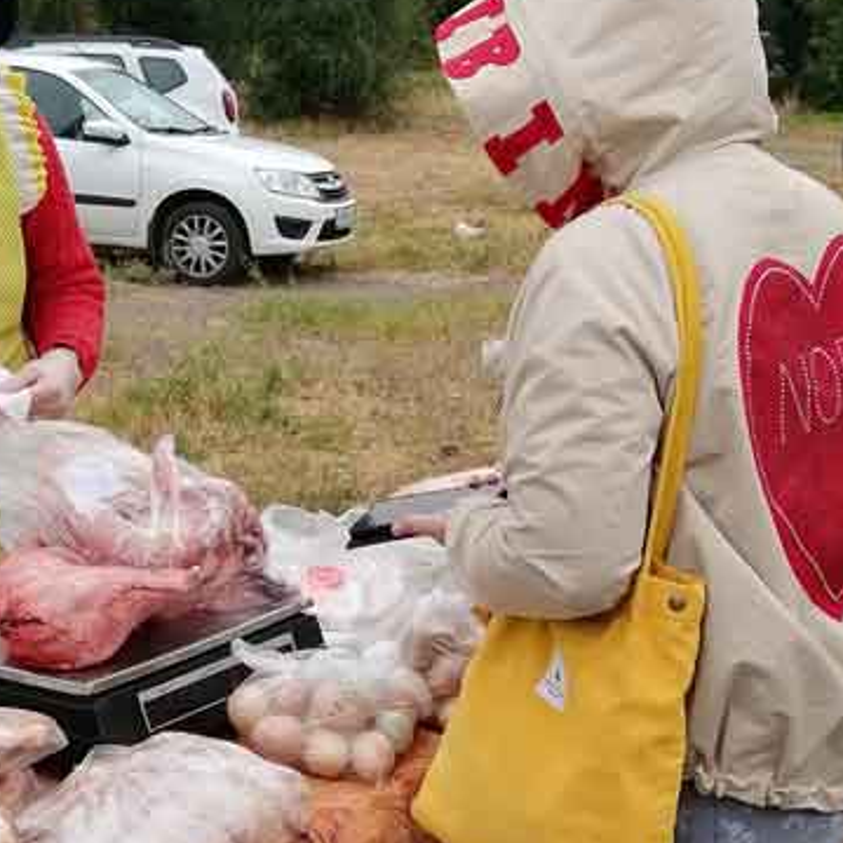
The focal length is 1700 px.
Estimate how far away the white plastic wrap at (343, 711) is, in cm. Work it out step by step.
Edges: (227, 711), (431, 711)
Real size ≈ 27.0 cm
Size in the image = 431 - 227 = 204 px
Distance from the camera = focal length · real size / size in the image = 1700 · 27.0 / 204 = 225.0 cm
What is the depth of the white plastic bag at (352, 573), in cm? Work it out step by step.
Edges: (265, 571), (450, 572)
Real size ≈ 30.6 cm
Size in the image = √((450 - 265)² + (572 - 571)²) = 185 px
Distance from the camera = focal length · real size / size in the image = 1700 · 30.6 / 185 = 281.2 cm
